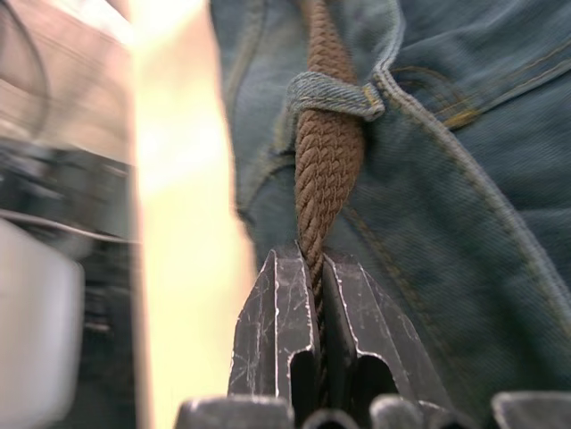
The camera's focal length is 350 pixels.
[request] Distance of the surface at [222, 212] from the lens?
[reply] Relative to the camera, the surface at [222, 212] sits at a depth of 224 millimeters.
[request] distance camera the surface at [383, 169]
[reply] The surface at [383, 169] sits 119 millimeters from the camera.
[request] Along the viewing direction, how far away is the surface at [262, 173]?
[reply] The distance from the camera to the surface at [262, 173] comes out to 131 millimeters.
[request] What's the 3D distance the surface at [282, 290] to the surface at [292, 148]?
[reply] As the crow flies, the surface at [282, 290] to the surface at [292, 148] is 60 millimeters.
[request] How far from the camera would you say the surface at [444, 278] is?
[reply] The surface at [444, 278] appears at a camera distance of 103 millimeters.
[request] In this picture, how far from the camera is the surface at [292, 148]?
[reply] From where the picture was taken, the surface at [292, 148] is about 117 millimeters away.
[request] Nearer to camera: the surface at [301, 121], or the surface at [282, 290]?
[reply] Comparing the surface at [301, 121] and the surface at [282, 290], the smaller distance from the camera belongs to the surface at [282, 290].
